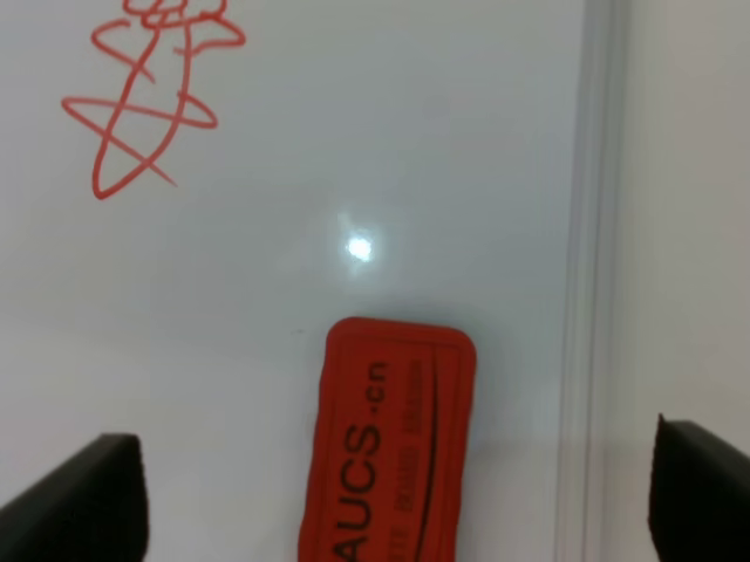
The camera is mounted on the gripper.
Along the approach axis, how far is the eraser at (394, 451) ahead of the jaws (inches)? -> 4.6 inches
